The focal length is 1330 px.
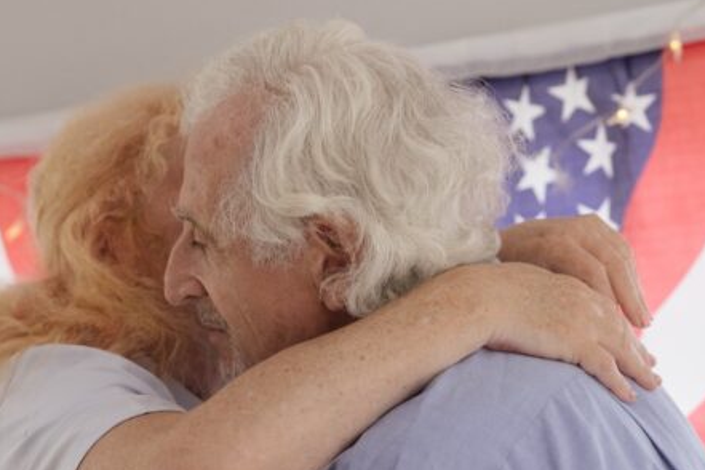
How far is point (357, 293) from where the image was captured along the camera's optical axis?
1154 mm

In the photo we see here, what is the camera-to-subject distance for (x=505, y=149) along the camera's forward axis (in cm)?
141

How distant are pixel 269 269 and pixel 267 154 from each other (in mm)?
108

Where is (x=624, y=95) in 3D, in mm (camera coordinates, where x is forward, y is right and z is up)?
(2368, 487, 251)

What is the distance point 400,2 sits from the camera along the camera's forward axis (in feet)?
8.56

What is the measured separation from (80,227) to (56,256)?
0.06 metres

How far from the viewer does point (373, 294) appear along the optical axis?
45.6 inches

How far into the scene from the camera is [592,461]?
100 centimetres

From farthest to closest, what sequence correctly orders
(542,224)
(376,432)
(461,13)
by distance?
(461,13)
(542,224)
(376,432)

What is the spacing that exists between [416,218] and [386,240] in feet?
0.12

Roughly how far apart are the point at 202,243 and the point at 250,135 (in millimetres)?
128

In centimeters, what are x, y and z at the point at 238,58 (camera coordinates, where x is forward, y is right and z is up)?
(121, -10, 16)

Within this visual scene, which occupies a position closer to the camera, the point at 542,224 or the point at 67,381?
the point at 67,381

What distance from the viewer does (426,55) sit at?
2.51 meters

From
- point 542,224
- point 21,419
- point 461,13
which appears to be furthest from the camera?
point 461,13

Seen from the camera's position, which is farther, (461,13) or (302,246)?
(461,13)

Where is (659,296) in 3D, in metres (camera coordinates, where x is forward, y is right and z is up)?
(2.31, 0.54, -0.11)

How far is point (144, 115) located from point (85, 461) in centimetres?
59

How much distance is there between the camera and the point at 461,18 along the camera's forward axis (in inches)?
101

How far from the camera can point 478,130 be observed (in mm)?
1229

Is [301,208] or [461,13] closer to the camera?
[301,208]

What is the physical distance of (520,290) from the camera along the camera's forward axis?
3.72 ft

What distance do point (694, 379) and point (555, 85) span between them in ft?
1.93
